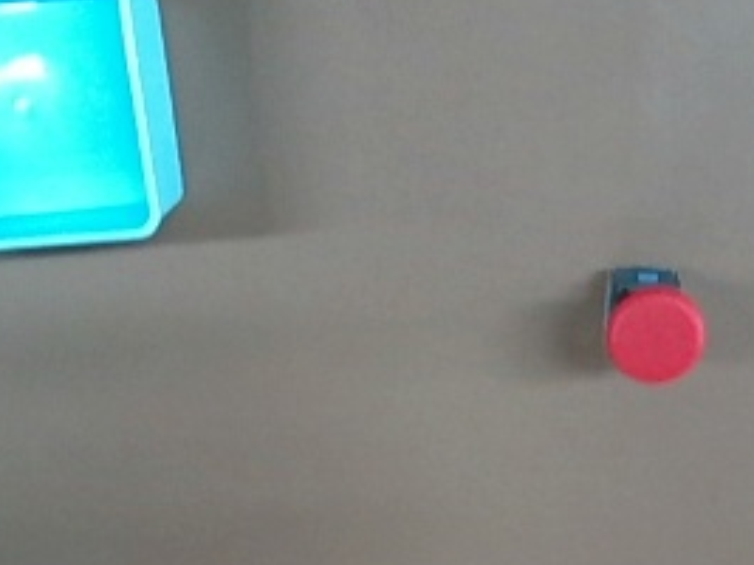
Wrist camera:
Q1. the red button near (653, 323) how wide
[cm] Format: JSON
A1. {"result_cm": 3.8}

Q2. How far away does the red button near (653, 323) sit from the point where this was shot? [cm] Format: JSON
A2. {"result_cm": 42.8}

